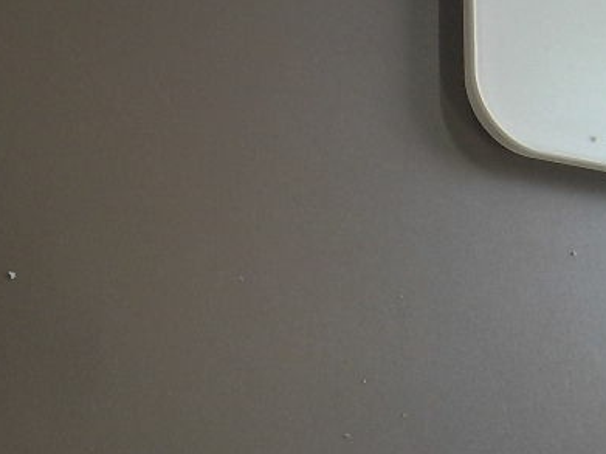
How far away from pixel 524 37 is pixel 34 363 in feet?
0.893

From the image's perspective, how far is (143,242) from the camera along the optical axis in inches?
10.51

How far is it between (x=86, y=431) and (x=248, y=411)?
60 millimetres

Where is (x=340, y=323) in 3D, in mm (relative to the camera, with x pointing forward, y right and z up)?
(291, 15, -39)

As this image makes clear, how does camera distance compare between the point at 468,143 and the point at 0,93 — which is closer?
the point at 0,93

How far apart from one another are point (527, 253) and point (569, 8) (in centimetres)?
13.6

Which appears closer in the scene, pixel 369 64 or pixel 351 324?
pixel 351 324

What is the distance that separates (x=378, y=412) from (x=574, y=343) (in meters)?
0.105

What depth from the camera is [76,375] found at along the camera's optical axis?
0.808ft

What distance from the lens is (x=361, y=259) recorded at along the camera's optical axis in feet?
0.989

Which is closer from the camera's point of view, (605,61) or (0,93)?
(0,93)

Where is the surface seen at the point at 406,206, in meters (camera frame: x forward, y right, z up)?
(0.316, 0.045, 0.009)

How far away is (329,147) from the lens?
30.8cm

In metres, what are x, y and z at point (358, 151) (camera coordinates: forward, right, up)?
(0.314, 0.024, 0.033)

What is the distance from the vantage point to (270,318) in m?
0.279

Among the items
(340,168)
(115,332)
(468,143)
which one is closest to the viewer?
(115,332)

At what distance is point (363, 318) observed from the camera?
0.295 meters

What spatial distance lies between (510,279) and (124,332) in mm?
173

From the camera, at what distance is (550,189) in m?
0.350

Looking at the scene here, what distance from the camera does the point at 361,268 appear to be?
0.986 ft

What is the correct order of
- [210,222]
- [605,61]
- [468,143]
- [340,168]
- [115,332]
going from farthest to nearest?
[605,61]
[468,143]
[340,168]
[210,222]
[115,332]

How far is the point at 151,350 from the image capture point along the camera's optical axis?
0.848ft

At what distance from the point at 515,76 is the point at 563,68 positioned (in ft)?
0.104
